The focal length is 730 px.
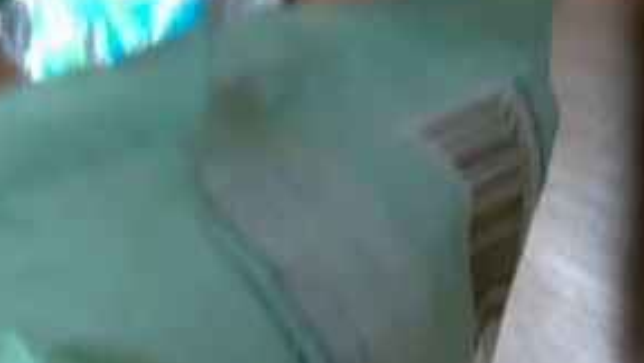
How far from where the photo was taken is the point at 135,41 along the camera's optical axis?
0.141m

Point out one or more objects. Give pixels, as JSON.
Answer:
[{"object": "teal packet", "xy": [137, 287]}]

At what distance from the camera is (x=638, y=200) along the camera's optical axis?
118 millimetres

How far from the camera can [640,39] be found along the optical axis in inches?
4.39

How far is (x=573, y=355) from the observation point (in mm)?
135

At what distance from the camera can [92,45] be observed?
0.151m

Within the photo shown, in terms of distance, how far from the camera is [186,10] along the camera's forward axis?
0.136 m

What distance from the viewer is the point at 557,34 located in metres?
0.119

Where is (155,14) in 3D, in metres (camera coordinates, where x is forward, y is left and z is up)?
(0.137, 0.030, 0.030)

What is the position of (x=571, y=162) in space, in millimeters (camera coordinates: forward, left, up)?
(124, -43, 3)

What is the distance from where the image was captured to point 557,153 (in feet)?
0.411
